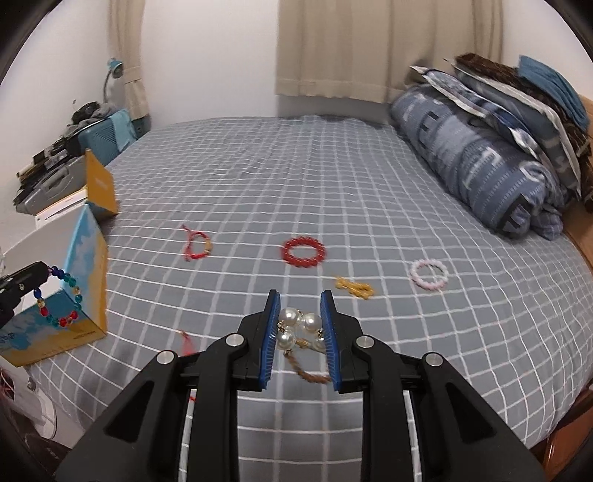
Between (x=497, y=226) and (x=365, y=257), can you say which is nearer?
(x=365, y=257)

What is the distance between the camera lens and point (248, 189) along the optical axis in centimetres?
57.8

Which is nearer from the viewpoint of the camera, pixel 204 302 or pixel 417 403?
pixel 417 403

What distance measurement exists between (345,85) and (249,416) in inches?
44.84

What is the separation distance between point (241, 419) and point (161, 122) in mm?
1528

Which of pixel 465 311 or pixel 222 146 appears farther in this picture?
pixel 222 146

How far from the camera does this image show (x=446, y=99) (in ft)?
2.067

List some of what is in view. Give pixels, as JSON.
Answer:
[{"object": "pearl bracelet", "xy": [297, 326]}, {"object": "box", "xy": [87, 282]}]

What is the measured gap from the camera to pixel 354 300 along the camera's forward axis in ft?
1.028

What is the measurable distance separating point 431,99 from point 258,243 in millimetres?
884

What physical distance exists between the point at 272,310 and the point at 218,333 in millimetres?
209

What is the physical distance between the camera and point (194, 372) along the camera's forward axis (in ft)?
0.202

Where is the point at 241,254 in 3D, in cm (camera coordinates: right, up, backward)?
(-10.4, -2.3, -37.9)

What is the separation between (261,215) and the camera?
19.06 inches

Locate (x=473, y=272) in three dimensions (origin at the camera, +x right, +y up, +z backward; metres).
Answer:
(0.319, -0.059, -0.338)

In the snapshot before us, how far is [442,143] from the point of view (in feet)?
1.963

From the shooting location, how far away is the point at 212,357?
64 millimetres

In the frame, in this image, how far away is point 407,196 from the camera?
0.583 metres
